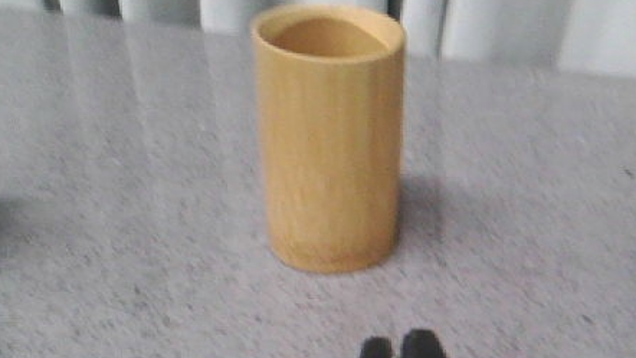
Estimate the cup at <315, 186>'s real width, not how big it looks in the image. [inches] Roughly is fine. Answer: 3 in, roughly.
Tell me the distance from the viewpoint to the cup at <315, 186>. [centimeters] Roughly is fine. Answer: Roughly 37 cm.
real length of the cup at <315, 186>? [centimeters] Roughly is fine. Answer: My estimate is 15 cm.
